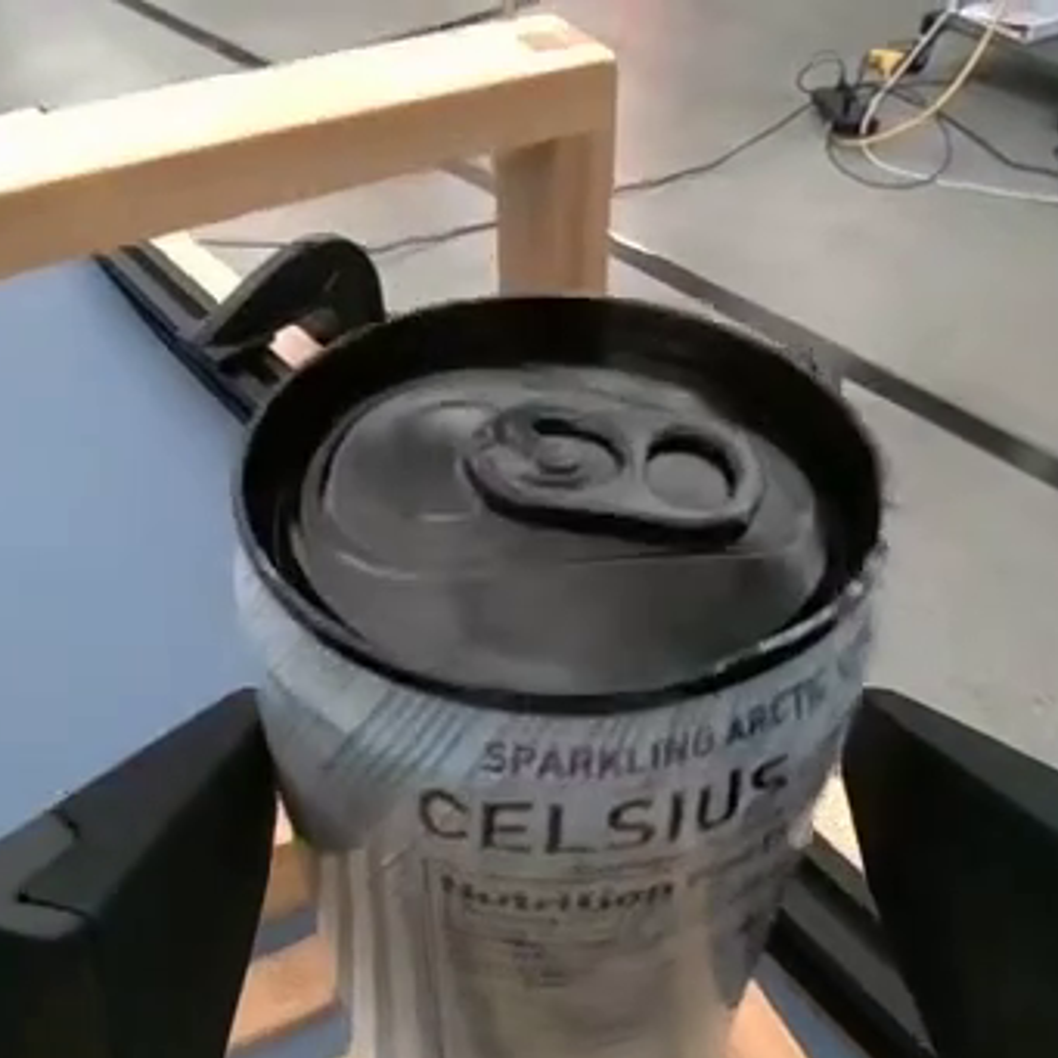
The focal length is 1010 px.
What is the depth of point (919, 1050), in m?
0.185
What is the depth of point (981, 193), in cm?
218.0
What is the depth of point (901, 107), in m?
2.404
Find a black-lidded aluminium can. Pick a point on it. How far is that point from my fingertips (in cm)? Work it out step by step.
Where the fingertips would meet: pixel (572, 735), depth ~ 10.9 cm
Black-lidded aluminium can: pixel (560, 482), depth ~ 9.2 cm
Ahead = object depth - fingertip depth = 9.2 - 10.9 = -1.7 cm
Right of the fingertips ~ -0.3 cm
Down from the fingertips ~ -2.6 cm
Straight-line distance = sqrt(ahead**2 + right**2 + down**2) = sqrt((-1.7)**2 + (-0.3)**2 + (-2.6)**2) = 3.1 cm
